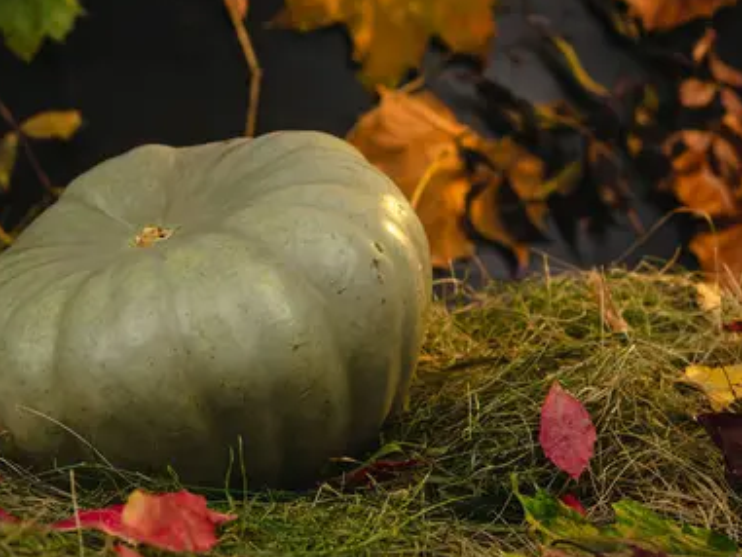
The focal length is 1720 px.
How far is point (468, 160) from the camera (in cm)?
156.9
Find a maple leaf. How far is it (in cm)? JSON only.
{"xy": [448, 172], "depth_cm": 155.4}
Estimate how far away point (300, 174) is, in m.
1.128
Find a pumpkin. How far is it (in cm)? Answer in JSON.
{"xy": [201, 314], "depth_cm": 103.9}
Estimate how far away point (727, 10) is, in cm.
155.3
